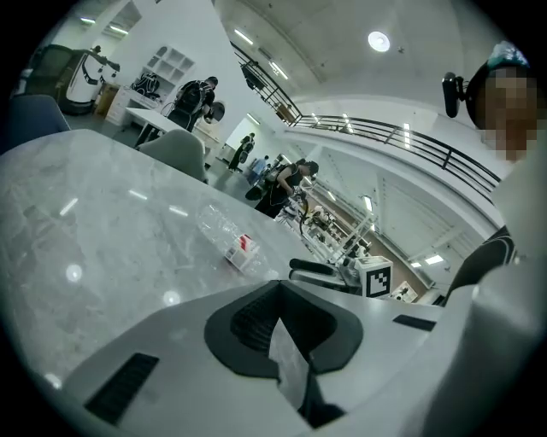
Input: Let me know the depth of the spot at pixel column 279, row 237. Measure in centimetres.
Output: It's 61.4 centimetres away.
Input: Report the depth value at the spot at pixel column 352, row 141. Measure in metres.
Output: I'd say 2.317 metres.
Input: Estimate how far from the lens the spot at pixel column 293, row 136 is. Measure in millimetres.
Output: It's 4102 millimetres away.
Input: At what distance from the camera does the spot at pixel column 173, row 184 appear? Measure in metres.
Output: That's 0.334 metres.
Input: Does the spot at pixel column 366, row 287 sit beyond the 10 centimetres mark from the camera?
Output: Yep
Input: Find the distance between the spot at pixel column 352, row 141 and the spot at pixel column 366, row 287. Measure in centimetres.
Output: About 315.4 centimetres, straight-line.
